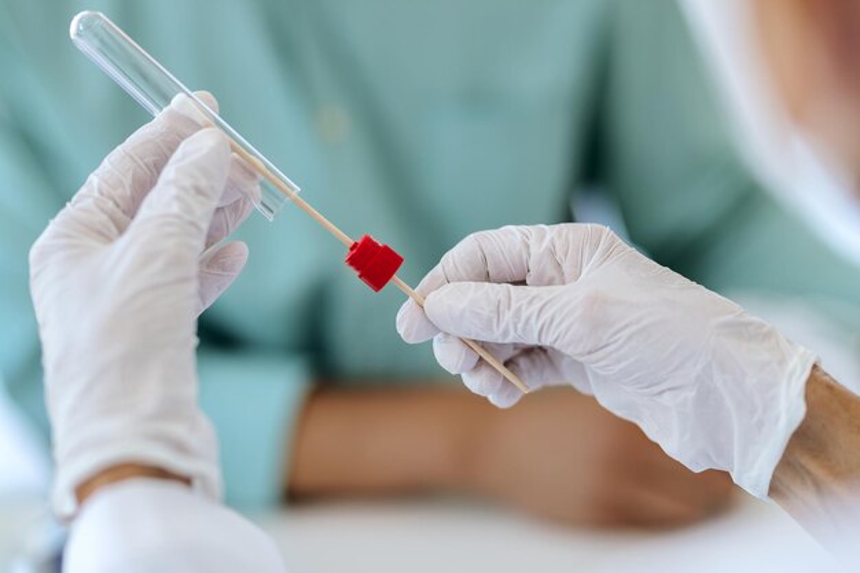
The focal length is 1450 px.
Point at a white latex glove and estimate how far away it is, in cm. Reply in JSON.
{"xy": [138, 304], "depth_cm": 54.9}
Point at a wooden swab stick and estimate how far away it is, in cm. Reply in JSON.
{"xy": [349, 242], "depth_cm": 60.6}
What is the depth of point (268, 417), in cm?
90.5
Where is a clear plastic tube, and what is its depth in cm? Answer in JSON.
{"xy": [165, 91], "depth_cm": 62.3}
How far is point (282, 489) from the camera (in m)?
0.882
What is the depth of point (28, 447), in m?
0.927
